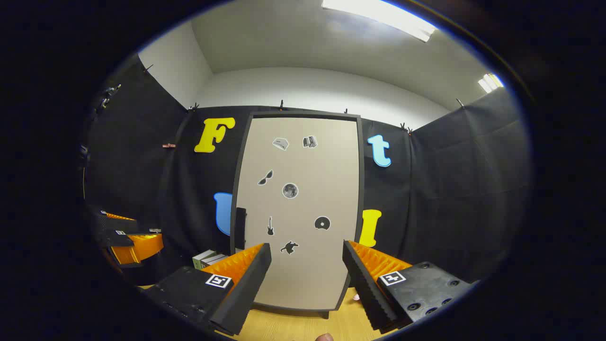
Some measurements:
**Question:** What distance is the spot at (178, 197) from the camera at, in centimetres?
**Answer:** 71 cm

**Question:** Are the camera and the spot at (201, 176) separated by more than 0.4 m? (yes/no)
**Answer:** yes

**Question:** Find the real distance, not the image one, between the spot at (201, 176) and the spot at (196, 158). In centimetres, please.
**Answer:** 14 cm

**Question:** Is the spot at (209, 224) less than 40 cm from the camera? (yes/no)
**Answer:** no

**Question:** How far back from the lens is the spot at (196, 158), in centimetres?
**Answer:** 79 cm

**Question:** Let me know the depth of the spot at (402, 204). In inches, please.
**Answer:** 31 in

